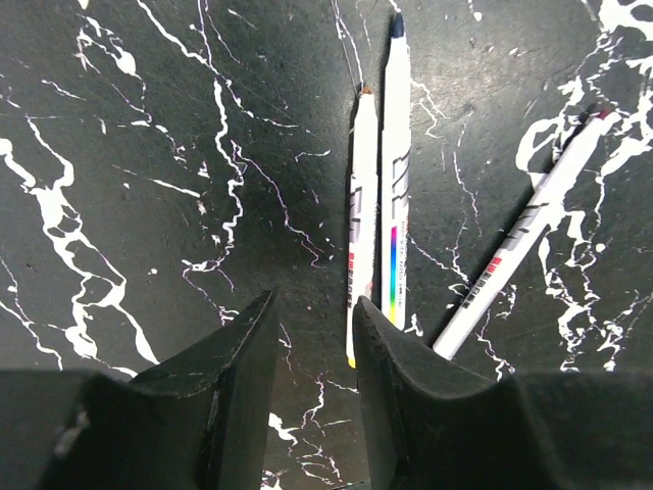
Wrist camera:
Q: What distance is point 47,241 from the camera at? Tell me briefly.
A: Measured from the camera, point 47,241 is 0.158 m away.
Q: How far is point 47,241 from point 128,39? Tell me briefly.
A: Between point 47,241 and point 128,39, the distance is 0.086 m.
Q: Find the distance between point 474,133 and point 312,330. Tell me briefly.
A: The actual distance between point 474,133 and point 312,330 is close to 0.113 m.
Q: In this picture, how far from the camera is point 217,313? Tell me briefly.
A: Along the camera's viewing axis, point 217,313 is 0.184 m out.
